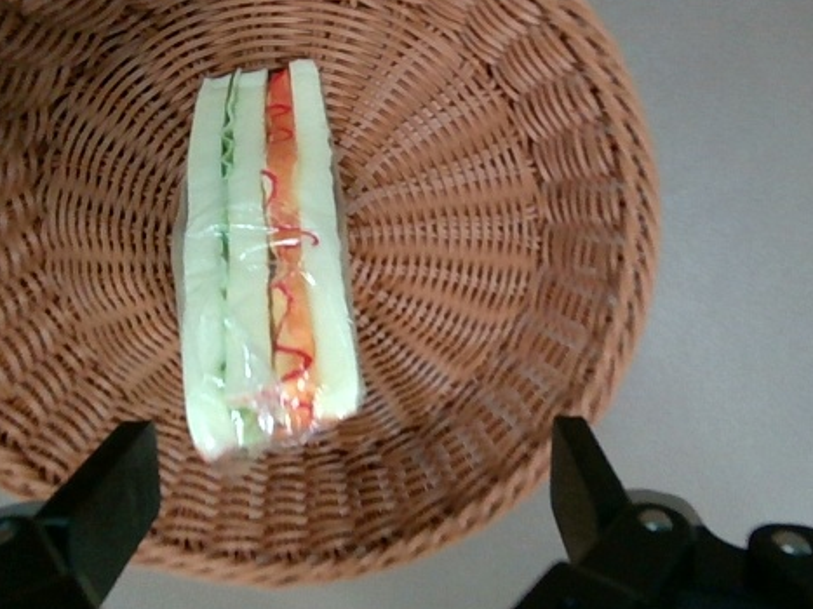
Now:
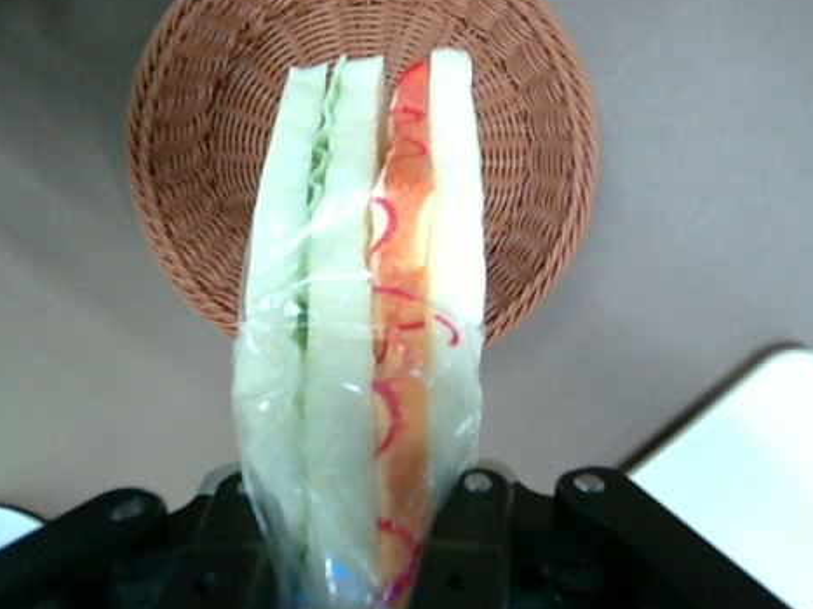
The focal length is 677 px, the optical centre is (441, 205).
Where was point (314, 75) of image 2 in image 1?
moved
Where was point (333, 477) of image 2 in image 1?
moved
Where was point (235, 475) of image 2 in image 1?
on the gripper
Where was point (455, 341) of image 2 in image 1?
moved
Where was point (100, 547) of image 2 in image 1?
on the gripper
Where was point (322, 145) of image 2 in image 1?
moved
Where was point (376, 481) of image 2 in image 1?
moved
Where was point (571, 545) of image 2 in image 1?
on the gripper
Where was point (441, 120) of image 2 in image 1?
moved
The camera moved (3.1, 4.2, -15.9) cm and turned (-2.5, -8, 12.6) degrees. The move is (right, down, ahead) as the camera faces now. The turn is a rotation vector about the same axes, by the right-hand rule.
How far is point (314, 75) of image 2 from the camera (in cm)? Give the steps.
In image 1: it moved, so can't triangulate
Depth ≈ 16.2 cm
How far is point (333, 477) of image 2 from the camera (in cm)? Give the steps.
In image 1: it moved, so can't triangulate
Depth ≈ 11.2 cm
